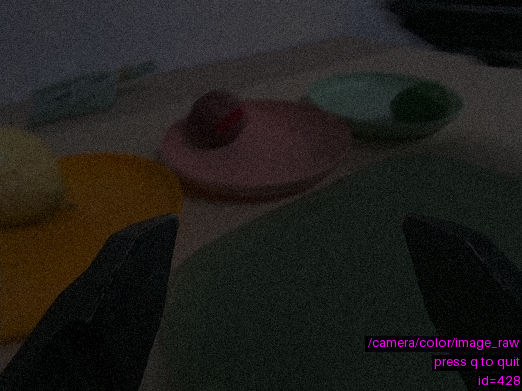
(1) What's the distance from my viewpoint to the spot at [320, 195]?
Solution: ~28.0 centimeters.
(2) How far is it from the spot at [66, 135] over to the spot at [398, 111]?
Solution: ~40.9 centimeters.
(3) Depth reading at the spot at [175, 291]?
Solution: ~20.0 centimeters.
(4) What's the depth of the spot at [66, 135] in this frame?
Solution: ~41.2 centimeters.
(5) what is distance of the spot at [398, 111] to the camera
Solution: ~36.1 centimeters.
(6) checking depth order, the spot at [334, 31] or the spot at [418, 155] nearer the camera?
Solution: The spot at [418, 155].
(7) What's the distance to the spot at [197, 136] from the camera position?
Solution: ~36.5 centimeters.
